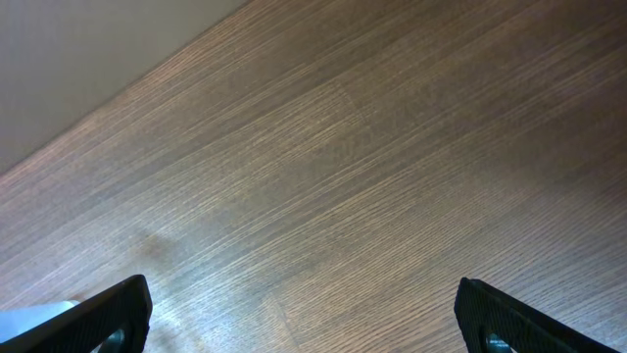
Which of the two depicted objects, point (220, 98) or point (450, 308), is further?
point (220, 98)

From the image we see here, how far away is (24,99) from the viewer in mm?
308

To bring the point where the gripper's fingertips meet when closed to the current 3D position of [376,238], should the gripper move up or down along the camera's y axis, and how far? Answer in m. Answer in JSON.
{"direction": "down", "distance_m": 0.026}

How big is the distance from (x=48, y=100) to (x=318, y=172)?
0.950 feet

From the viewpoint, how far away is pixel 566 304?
27.5 cm

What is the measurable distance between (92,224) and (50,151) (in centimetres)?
10.9

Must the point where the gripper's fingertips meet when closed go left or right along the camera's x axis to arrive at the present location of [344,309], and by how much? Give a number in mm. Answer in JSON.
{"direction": "right", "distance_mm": 32}

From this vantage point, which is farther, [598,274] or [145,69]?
[145,69]

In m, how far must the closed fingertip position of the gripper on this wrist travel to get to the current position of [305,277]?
0.23

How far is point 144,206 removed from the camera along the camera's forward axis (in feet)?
1.14

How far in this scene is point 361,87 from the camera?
33.3 centimetres

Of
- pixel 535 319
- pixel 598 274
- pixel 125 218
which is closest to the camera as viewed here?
pixel 535 319

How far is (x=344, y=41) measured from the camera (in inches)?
13.53

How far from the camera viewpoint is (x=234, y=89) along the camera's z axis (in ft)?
1.16

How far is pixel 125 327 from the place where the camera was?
8.1 centimetres

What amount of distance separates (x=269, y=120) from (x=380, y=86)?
0.12 metres

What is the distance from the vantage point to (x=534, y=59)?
1.023ft

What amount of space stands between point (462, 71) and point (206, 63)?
0.28 metres

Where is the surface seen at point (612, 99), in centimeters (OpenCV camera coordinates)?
(28.3, -7.1, 29.6)

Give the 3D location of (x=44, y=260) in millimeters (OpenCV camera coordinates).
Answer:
(-302, 96, 356)

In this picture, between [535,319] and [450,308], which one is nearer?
[535,319]

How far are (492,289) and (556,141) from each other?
29.1cm

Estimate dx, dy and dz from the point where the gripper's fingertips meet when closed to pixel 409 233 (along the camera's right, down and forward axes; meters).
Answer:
(0.094, 0.021, 0.209)

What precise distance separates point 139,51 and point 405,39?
0.28 m

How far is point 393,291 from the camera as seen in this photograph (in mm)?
298

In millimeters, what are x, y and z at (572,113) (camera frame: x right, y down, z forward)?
(249, -59, 299)

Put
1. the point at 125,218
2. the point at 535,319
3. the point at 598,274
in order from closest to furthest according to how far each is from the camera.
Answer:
the point at 535,319 < the point at 598,274 < the point at 125,218
